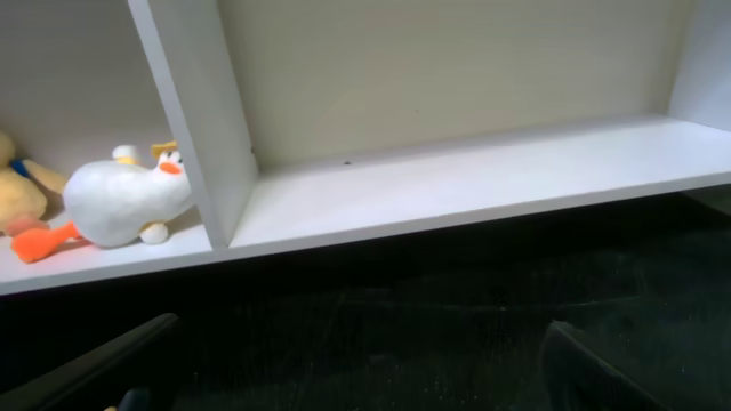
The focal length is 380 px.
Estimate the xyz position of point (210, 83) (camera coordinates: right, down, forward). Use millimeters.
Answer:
(-128, -105, 312)

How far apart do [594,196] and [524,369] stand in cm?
16.3

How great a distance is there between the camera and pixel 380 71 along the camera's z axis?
1.348 feet

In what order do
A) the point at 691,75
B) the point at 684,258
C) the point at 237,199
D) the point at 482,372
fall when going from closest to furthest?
the point at 482,372
the point at 237,199
the point at 684,258
the point at 691,75

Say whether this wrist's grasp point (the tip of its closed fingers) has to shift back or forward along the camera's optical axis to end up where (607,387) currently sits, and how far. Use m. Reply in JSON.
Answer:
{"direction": "back", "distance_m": 0.027}

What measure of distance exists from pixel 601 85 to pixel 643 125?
0.07 metres

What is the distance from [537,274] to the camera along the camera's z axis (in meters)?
0.37

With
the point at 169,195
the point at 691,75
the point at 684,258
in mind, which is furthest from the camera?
the point at 691,75

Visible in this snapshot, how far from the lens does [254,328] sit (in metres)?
0.35

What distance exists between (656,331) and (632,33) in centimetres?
33.5

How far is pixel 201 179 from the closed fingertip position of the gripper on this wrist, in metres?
0.22

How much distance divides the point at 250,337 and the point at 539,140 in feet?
1.23

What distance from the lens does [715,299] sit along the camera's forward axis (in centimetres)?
31.7

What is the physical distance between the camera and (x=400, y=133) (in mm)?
447

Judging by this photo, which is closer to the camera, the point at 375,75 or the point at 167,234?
the point at 167,234

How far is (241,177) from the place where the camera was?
364 millimetres

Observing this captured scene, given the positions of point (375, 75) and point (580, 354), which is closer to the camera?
point (580, 354)

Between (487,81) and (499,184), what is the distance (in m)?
0.15

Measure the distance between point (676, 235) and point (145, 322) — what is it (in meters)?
0.57

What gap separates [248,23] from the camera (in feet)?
1.22

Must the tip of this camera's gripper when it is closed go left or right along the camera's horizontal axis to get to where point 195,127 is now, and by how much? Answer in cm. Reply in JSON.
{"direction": "left", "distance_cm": 12.3}

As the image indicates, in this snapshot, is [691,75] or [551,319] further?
[691,75]

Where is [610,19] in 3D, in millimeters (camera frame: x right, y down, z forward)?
(277, -213, 416)

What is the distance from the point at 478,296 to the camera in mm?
356

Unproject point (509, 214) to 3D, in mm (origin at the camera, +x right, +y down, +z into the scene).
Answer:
(127, 4, 324)

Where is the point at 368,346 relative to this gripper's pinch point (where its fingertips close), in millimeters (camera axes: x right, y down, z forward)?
(4, 86, 218)

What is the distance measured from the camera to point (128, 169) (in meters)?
0.31
